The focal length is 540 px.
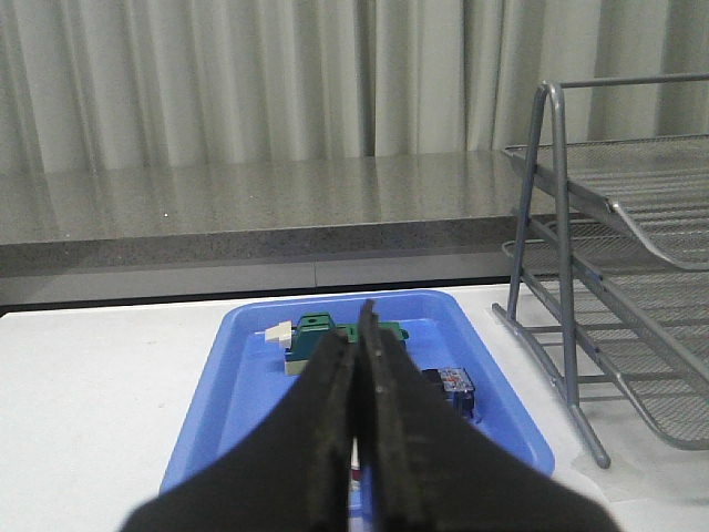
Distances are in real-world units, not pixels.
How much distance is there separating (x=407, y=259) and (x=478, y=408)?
28.4 centimetres

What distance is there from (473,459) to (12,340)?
0.715 m

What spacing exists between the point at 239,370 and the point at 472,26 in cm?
94.8

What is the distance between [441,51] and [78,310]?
86.7 cm

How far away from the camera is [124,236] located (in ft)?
2.298

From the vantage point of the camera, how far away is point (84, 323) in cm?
68.0

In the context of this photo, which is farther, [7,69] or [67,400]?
[7,69]

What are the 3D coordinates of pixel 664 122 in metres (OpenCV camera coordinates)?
(0.717, -0.281, 1.283)

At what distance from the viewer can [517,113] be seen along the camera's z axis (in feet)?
4.076

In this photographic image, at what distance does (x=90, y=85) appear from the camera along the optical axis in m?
1.167

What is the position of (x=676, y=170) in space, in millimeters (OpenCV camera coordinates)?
(361, -83, 621)

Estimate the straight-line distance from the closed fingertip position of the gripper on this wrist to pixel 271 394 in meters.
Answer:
0.409

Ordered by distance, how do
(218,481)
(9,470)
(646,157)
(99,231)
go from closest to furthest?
(218,481) < (9,470) < (646,157) < (99,231)

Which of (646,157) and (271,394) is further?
(646,157)

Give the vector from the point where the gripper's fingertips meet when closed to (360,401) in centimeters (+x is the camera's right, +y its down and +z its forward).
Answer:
(0.1, -0.2, -0.8)

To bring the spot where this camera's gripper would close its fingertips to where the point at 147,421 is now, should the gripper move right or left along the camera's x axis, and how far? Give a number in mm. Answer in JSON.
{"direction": "left", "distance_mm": 180}

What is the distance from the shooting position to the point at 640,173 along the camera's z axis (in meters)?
0.618

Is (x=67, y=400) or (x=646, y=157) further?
(x=646, y=157)

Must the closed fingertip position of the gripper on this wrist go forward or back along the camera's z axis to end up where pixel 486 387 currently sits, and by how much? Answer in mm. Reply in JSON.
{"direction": "forward", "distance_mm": 341}

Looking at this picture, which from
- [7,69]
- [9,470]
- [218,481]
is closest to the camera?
[218,481]

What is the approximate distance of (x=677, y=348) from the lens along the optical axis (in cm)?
30.2

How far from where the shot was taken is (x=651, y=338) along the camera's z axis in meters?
0.341

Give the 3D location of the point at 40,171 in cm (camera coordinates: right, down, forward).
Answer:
(-70.8, -16.2, 123.8)

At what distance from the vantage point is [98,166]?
1246mm

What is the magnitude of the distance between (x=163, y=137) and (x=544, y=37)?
0.873 metres

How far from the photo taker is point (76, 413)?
1.626 ft

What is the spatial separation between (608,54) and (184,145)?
37.99 inches
